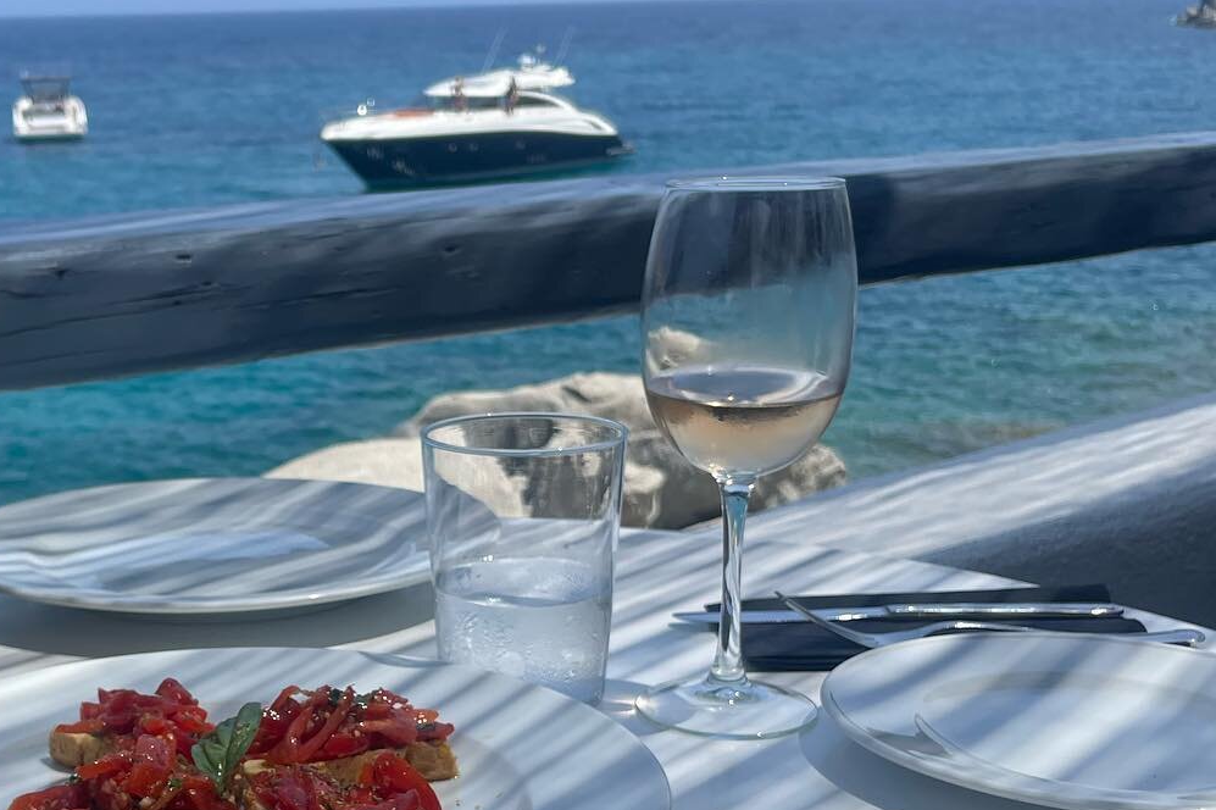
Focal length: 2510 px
**Question:** How far does the wine glass at (747, 381) lie from the point of view of this shot?
**Answer:** 37.1 inches.

**Question:** How far does the silver knife at (927, 611) lie from the point of view of this shot?
**Answer:** 40.1 inches.

**Question:** How far does the black napkin at (828, 649) lie from the point of view of this shot?
**Answer:** 39.8 inches.

**Question:** How far does the spot at (800, 387) lie from the point of view of this shot?
**Answer:** 37.1 inches.

**Question:** How far does the spot at (523, 575) lie from the point of view of this shot?
**Answer:** 38.3 inches.

**Question:** How far does the spot at (688, 247) lie from the point of view of this shot?
**Answer:** 37.0 inches.

**Question:** How far is the spot at (245, 677) from me, looking through this camera?
**Answer:** 37.8 inches or so.

